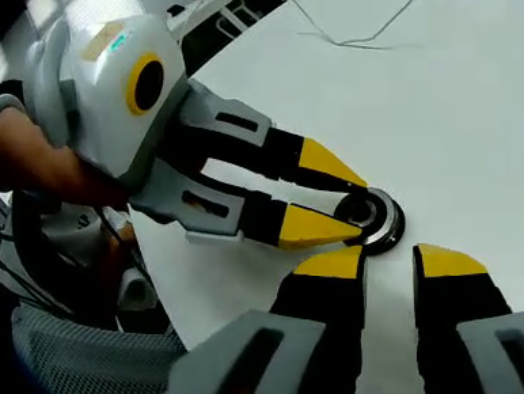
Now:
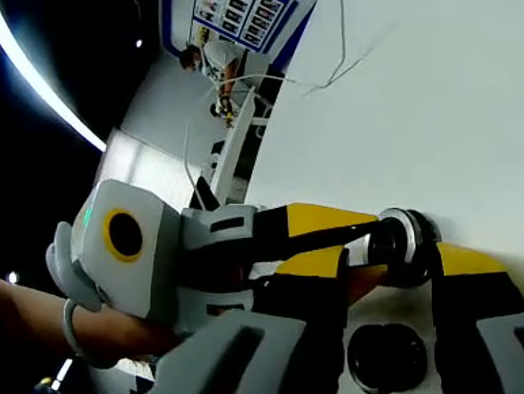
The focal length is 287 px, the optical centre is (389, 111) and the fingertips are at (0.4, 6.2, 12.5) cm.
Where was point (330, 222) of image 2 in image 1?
[334, 170]
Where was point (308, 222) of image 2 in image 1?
[317, 161]
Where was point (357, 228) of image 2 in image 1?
[350, 186]
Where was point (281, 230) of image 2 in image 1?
[291, 155]
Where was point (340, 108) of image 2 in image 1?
[340, 69]
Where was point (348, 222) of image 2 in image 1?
[348, 177]
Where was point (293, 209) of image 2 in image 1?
[308, 144]
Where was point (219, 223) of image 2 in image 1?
[228, 115]
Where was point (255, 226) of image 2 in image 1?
[266, 138]
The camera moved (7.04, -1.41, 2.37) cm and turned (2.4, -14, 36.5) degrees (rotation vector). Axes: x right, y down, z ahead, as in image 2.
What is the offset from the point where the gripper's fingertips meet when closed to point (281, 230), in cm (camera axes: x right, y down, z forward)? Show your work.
Same point in image 1: (291, 155)
Lens distortion: too large to triangulate
Depth ≈ 13.1 cm
Right of the camera ≈ -5.5 cm
Down from the camera ≈ 6.1 cm
From the fingertips = (right, down, depth) - fingertips = (-5.5, 6.1, 13.1) - (0.4, 6.2, 12.5) = (-5.9, -0.1, 0.6) cm
Between the fingers? no
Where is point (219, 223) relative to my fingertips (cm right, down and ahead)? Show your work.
Same point in image 1: (228, 115)
Lens distortion: too large to triangulate
Depth ≈ 13.9 cm
Right of the camera ≈ -10.1 cm
Down from the camera ≈ 6.7 cm
From the fingertips = (right, down, depth) - fingertips = (-10.1, 6.7, 13.9) - (0.4, 6.2, 12.5) = (-10.5, 0.5, 1.4) cm
Between the fingers? no
